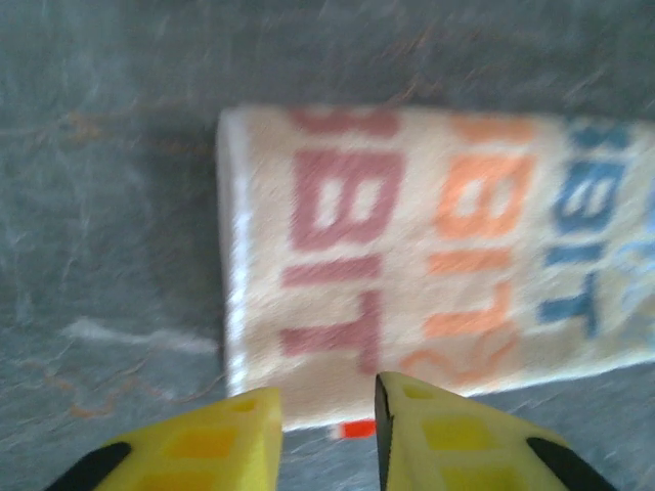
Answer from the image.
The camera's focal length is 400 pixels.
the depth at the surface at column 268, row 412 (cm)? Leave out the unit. 7.7
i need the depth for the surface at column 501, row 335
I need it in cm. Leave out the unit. 18.0
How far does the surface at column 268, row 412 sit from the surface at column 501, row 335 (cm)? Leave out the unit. 13.7
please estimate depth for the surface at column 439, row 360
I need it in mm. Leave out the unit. 170
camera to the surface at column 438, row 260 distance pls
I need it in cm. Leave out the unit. 16.2
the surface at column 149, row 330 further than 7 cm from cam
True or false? true
